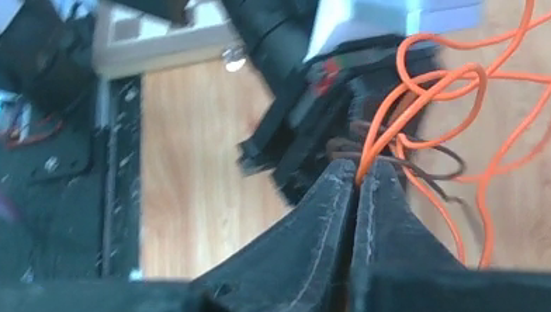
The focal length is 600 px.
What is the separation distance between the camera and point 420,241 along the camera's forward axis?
91 mm

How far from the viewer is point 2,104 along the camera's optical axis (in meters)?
0.700

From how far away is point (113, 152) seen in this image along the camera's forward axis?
645mm

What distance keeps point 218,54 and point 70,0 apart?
209mm

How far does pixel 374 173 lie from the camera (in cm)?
12.8

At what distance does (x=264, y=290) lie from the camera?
7.4 cm

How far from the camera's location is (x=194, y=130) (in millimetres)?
631

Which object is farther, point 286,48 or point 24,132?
point 24,132

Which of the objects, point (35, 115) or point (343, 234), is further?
point (35, 115)

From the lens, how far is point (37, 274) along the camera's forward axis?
0.601m

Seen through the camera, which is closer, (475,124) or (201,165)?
(475,124)

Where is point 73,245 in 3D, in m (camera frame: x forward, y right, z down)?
(0.607, -0.183, 0.081)

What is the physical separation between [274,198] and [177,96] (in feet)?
0.540

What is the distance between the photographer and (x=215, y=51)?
65.0 cm

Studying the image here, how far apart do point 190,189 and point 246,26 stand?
0.317 m

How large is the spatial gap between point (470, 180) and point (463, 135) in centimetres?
4.9

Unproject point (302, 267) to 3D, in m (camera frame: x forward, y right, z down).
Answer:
(0.085, 0.004, 0.015)
